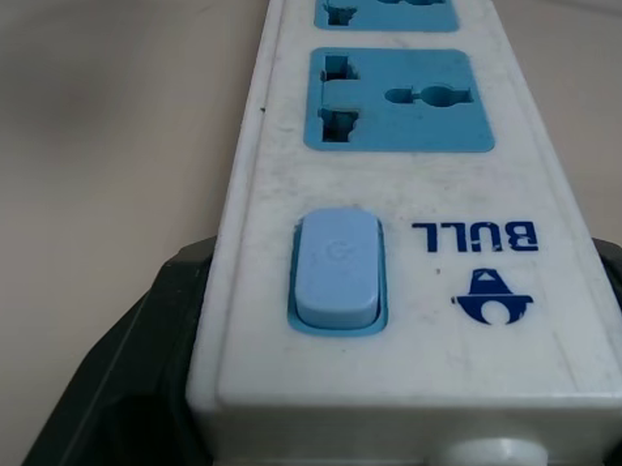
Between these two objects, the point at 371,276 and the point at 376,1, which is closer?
the point at 371,276

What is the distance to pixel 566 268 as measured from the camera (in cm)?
6.9

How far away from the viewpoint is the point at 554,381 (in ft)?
0.198

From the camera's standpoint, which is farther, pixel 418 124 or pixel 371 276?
pixel 418 124

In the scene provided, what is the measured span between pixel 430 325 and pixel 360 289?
1.0 centimetres

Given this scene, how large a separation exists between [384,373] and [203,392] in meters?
0.022

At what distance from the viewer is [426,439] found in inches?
2.58

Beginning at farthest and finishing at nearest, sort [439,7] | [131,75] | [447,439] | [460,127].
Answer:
[131,75] > [439,7] > [460,127] > [447,439]

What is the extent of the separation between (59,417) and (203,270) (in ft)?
0.090

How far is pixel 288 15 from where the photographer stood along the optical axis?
127 mm

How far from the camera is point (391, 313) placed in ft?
0.222

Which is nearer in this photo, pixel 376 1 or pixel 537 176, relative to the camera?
pixel 537 176

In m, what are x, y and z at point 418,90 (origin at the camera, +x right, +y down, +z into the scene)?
(0.021, -0.028, 0.100)

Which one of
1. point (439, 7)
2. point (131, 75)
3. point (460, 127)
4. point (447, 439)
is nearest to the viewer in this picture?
point (447, 439)

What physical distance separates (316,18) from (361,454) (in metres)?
0.099

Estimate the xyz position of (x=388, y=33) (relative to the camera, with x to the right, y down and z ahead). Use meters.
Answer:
(0.018, -0.046, 0.116)

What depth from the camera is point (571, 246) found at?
0.236 ft

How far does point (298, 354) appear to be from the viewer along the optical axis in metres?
0.065

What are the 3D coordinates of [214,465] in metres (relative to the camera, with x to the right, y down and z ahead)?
(-0.014, 0.034, 0.078)

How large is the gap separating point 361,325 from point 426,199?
24 millimetres

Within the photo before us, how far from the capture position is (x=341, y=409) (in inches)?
2.41

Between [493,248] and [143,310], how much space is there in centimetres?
4.9

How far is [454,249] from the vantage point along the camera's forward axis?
0.239 ft
